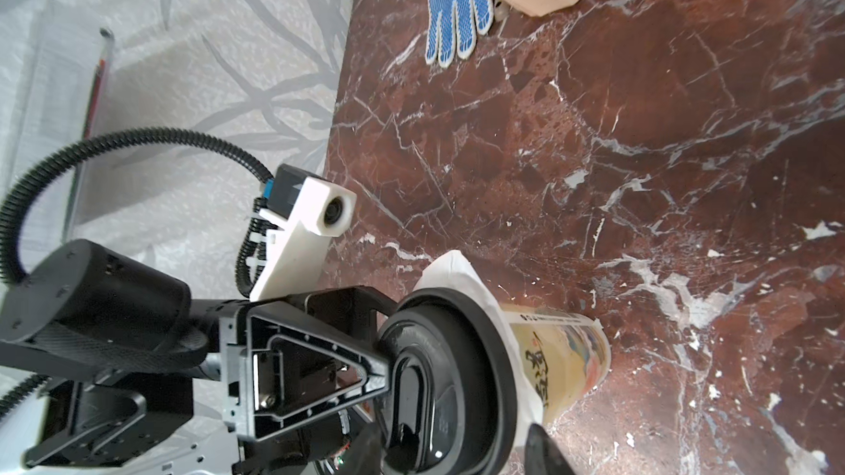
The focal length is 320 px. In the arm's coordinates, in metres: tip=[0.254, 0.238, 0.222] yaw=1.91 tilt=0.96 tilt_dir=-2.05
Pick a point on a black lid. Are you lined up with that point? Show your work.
Black lid: at (448, 390)
Going straight down, the gripper lands at: (538, 403)
Gap right in the picture ≈ -0.028 m
Gap up in the picture ≈ 0.004 m
Picture right, in the arm's axes = (cos(yaw), sin(yaw)) = (cos(1.91), sin(1.91)) = (-0.333, 0.943)
Picture up, in the arm's axes = (-sin(yaw), cos(yaw)) = (-0.943, -0.333)
Move = gap right × picture right + gap up × picture up = -0.028 × (-0.333, 0.943) + 0.004 × (-0.943, -0.333) = (0.006, -0.028) m
Goal = tip + move = (0.254, 0.238) + (0.006, -0.028) = (0.260, 0.210) m
Distance to move = √(0.006² + (-0.028)²) = 0.029 m
Lined up (within 0.02 m)? 0.029 ≥ 0.02, so no
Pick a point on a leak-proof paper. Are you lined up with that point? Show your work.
Leak-proof paper: at (448, 265)
Going straight down, the gripper lands at: (538, 403)
Gap right in the picture ≈ -0.049 m
Gap up in the picture ≈ 0.057 m
Picture right, in the arm's axes = (cos(yaw), sin(yaw)) = (cos(1.91), sin(1.91)) = (-0.333, 0.943)
Picture up, in the arm's axes = (-sin(yaw), cos(yaw)) = (-0.943, -0.333)
Move = gap right × picture right + gap up × picture up = -0.049 × (-0.333, 0.943) + 0.057 × (-0.943, -0.333) = (-0.037, -0.065) m
Goal = tip + move = (0.254, 0.238) + (-0.037, -0.065) = (0.217, 0.173) m
Distance to move = √((-0.037)² + (-0.065)²) = 0.075 m
Lined up (within 0.02 m)? 0.075 ≥ 0.02, so no
